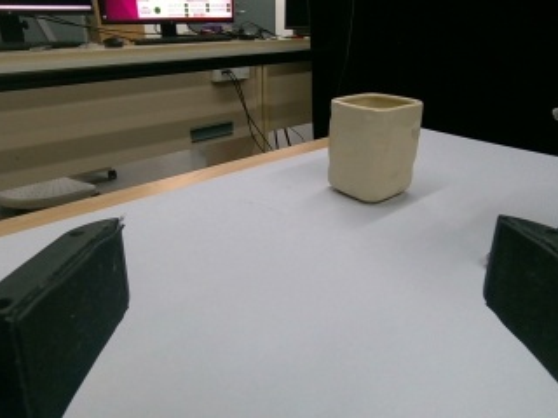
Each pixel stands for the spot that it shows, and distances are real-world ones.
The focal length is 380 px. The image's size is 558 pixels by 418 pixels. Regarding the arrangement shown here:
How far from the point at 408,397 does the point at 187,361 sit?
0.131 meters

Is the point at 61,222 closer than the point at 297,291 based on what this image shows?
No

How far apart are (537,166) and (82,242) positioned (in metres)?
0.627

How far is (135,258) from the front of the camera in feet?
1.112

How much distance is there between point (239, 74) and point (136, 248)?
1401mm

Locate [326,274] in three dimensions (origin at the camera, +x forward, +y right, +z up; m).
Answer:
(0.316, 0.040, -0.054)

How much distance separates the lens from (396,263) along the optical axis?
330 mm

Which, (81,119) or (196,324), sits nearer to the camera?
(196,324)

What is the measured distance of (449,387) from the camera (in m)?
0.217

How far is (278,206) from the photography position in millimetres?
438

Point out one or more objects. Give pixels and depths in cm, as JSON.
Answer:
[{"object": "cup", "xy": [375, 145], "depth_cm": 40.2}]

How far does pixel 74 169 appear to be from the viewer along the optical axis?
1.374 meters

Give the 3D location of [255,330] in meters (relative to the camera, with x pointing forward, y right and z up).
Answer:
(0.258, -0.016, -0.083)

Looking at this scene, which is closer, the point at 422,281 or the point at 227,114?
the point at 422,281

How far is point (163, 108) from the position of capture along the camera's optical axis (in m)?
1.482

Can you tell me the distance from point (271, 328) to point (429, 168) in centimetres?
38.9

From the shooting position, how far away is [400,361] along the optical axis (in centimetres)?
23.4

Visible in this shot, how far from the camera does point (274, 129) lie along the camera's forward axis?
1.834 metres
